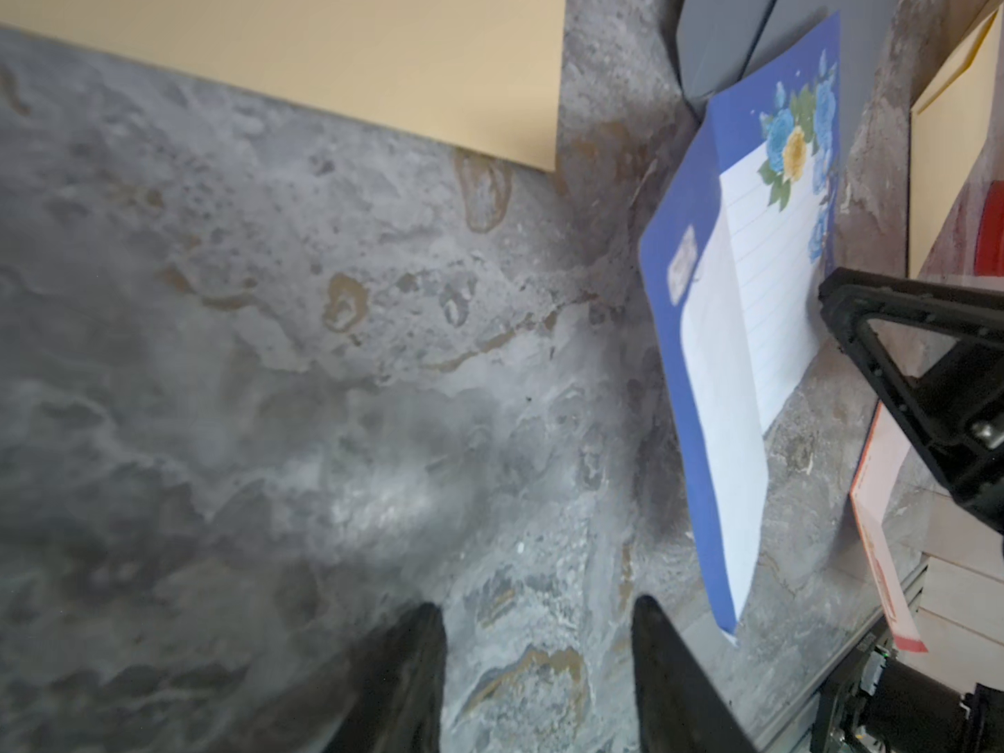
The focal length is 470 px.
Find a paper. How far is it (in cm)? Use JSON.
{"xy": [735, 254], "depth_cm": 14.9}
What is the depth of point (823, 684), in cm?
33.6
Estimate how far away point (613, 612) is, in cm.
14.2
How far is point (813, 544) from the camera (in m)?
0.264
